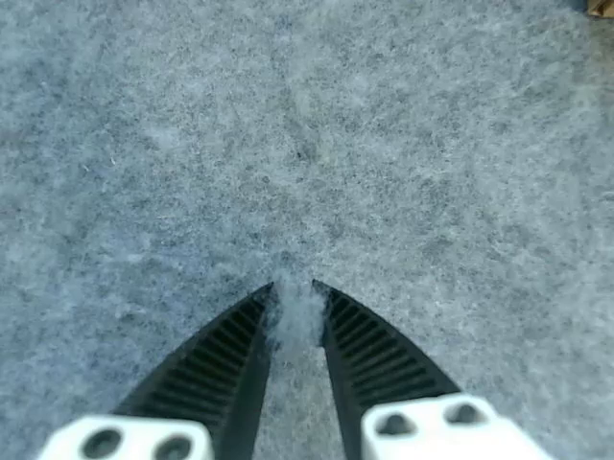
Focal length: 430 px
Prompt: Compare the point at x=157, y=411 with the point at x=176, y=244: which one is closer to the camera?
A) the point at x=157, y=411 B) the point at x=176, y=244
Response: A)

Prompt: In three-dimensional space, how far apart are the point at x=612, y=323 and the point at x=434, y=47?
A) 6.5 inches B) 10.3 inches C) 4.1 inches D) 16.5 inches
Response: C)

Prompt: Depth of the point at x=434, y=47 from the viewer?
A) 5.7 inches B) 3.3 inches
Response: A)

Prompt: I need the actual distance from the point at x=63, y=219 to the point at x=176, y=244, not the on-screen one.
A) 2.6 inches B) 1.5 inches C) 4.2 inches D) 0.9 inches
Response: B)

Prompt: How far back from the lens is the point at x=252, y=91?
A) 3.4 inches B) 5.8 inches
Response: B)

